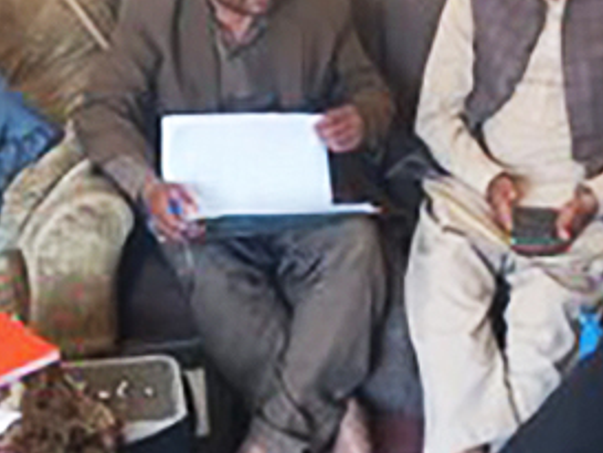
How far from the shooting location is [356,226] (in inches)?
101

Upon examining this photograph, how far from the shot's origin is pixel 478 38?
266 centimetres

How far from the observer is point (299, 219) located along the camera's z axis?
254 centimetres

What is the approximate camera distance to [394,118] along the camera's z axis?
278cm

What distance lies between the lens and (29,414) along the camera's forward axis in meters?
1.96

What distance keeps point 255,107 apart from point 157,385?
62 centimetres

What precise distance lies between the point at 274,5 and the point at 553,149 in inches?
22.6

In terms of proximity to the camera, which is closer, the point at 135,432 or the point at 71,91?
the point at 135,432

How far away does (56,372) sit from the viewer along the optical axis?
6.91ft

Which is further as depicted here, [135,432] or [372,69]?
[372,69]

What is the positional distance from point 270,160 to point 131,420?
57cm

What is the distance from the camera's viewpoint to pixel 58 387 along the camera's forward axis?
6.91ft

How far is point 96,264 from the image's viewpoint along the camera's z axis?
2467 millimetres

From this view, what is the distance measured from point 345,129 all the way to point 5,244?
0.63 meters

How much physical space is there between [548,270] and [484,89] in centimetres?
39

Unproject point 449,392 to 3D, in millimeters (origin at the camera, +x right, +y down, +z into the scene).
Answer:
(248, 278, 2415)

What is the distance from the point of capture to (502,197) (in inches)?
99.6

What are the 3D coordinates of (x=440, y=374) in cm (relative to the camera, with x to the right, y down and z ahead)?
(23, 25, 243)

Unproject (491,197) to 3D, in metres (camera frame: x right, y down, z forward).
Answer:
(0.34, -0.05, 2.55)

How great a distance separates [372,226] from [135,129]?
46 cm
